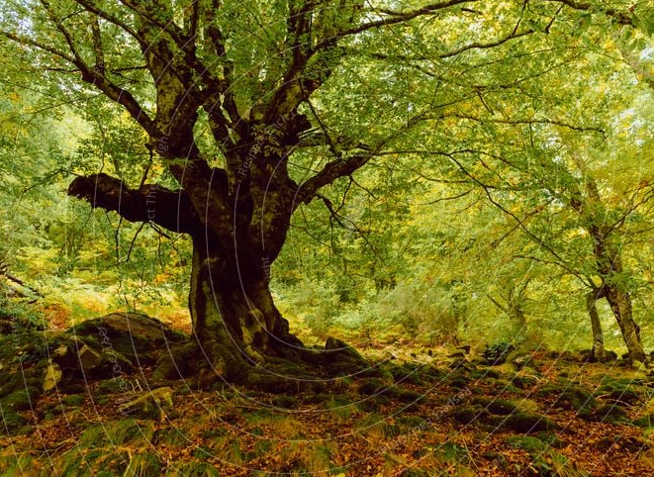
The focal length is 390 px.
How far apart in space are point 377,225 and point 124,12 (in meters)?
5.56

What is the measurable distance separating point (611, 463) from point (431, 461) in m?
1.74

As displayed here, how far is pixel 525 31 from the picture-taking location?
5262 millimetres

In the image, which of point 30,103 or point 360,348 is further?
point 360,348

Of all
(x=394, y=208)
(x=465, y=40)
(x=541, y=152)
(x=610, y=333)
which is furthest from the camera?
(x=610, y=333)

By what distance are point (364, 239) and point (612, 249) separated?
4.60 metres

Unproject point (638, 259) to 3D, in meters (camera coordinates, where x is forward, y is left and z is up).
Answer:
(8.41, -7.20, -0.49)

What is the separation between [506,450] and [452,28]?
251 inches

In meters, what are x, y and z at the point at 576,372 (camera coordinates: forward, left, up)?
(8.03, -5.48, -2.94)

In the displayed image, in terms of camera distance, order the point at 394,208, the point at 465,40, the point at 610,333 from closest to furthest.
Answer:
the point at 465,40 → the point at 394,208 → the point at 610,333

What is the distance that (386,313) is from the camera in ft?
39.3

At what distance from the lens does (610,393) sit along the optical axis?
5579 millimetres

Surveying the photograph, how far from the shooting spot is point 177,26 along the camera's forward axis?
5.18 meters

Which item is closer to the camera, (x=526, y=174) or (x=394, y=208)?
(x=526, y=174)

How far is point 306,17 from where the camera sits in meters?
4.52

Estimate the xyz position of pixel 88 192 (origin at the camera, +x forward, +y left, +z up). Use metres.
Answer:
(6.04, 3.55, 0.68)

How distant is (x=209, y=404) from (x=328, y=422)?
63.6 inches

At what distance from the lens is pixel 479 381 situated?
692 cm

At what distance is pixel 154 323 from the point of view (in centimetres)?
918

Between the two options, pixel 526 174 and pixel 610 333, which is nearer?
pixel 526 174

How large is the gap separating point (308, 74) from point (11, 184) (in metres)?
6.56

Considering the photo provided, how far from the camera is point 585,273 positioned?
5409 mm

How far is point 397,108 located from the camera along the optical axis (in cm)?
582
